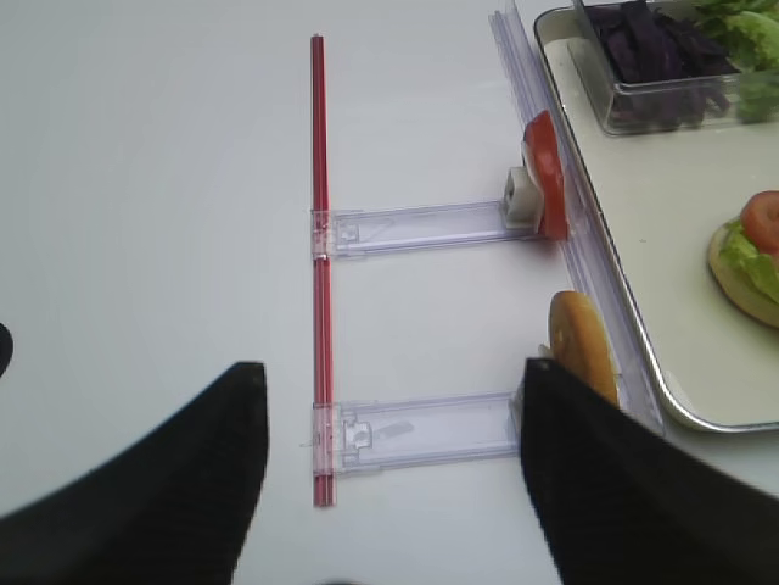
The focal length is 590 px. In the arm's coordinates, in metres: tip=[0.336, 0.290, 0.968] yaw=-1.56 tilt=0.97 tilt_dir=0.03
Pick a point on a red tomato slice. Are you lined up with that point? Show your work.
Red tomato slice: at (761, 212)
Going straight down, the gripper lands at: (401, 562)
Offset right in the image ~ 0.220 m
Offset up in the image ~ 0.184 m
Image right, in the arm's axes = (cos(yaw), sin(yaw)) = (cos(-1.56), sin(-1.56)) = (0.011, -1.000)
Image up, in the arm's axes = (-sin(yaw), cos(yaw)) = (1.000, 0.011)
Move = offset right * image right + offset up * image up = 0.220 * (0.011, -1.000) + 0.184 * (1.000, 0.011) = (0.186, -0.218) m
Target = tip + move = (0.336, 0.290) + (0.186, -0.218) = (0.522, 0.072) m
Distance to move = sqrt(0.186**2 + (-0.218)**2) = 0.287 m
Lined up (within 0.02 m)? 0.287 >= 0.02, so no
